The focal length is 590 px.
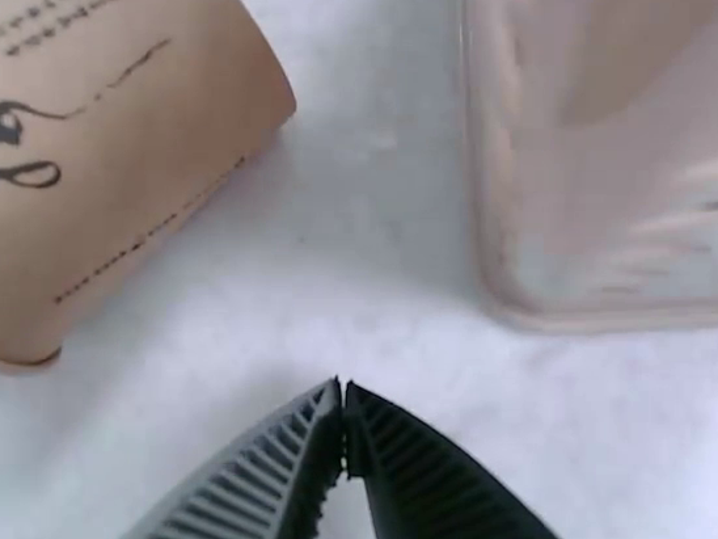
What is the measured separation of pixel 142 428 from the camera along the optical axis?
0.613 ft

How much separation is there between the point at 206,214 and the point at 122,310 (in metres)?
0.041

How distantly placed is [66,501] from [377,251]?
124 mm

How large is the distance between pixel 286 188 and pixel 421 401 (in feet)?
0.267

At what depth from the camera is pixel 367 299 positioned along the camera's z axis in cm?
18.6

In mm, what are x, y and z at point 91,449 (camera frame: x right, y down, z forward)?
(-83, 56, 187)

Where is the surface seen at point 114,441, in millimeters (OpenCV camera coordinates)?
(-76, 53, 187)

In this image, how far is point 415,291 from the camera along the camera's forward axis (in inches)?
7.25

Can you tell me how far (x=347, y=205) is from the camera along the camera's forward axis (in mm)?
193

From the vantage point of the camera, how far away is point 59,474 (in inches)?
7.37

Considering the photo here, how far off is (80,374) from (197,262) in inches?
2.00

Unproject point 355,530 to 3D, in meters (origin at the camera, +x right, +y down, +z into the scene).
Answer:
(-0.001, 0.071, 0.163)

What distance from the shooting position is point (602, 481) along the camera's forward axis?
162mm

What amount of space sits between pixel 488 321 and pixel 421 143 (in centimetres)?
6.2

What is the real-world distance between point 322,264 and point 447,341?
0.046 m

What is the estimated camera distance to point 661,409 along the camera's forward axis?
0.163 meters

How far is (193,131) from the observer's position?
0.147 metres

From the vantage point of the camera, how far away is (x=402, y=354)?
180 mm
